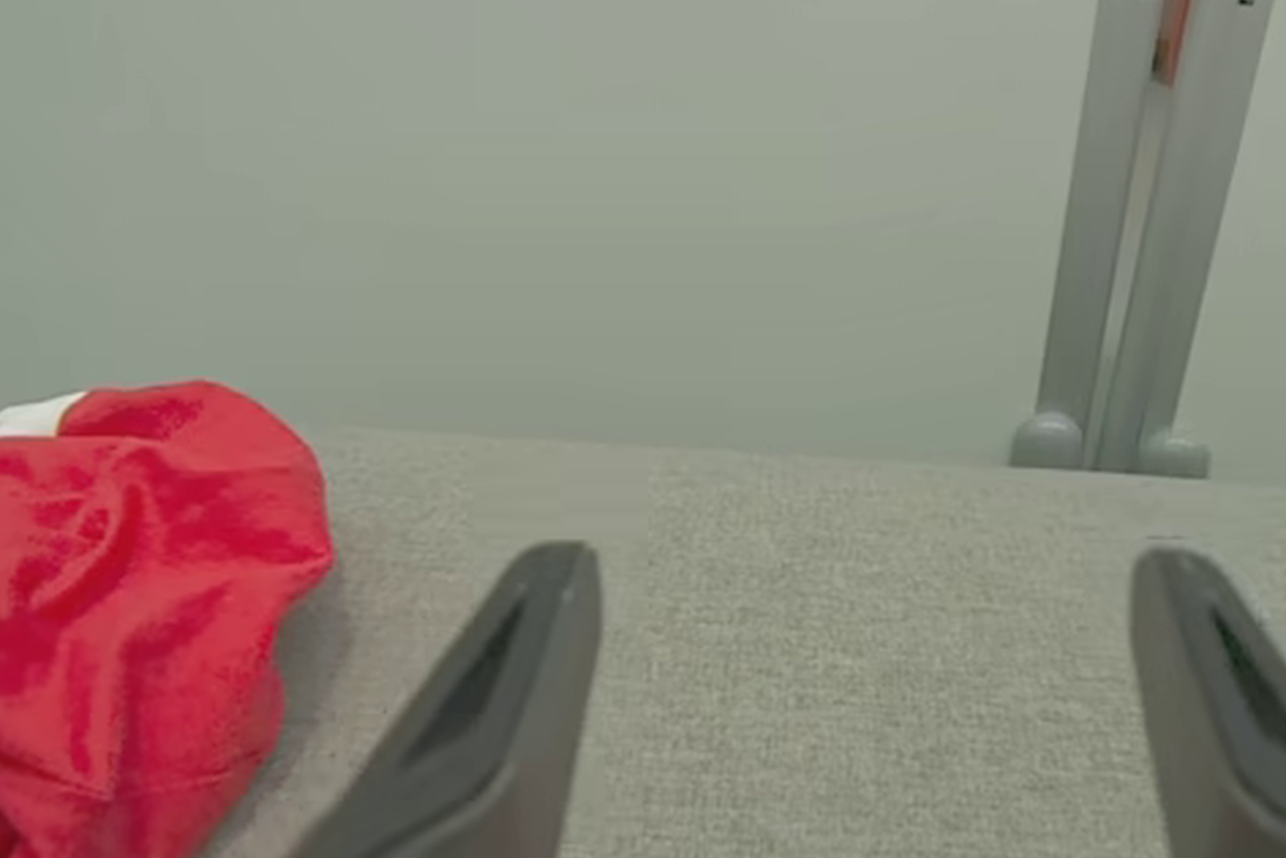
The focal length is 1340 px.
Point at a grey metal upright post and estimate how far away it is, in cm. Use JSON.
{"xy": [1164, 126], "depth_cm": 66.1}
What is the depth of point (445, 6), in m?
0.628
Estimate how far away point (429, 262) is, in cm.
69.1
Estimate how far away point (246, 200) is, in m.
0.672
